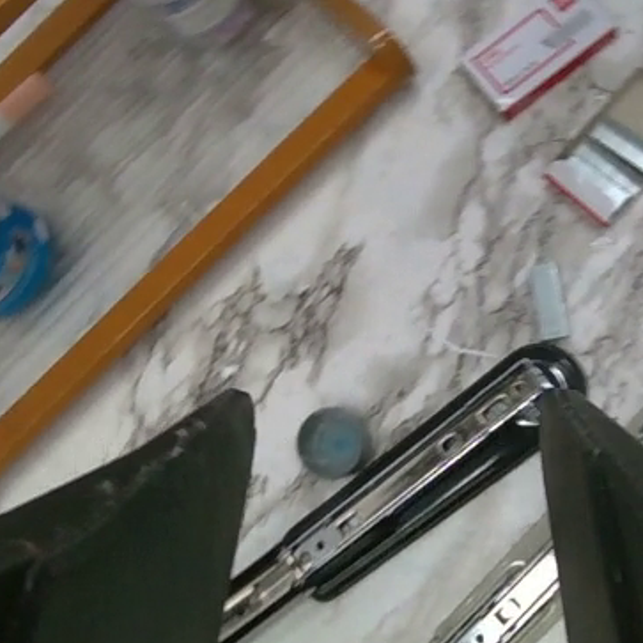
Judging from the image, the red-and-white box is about 70 mm long.
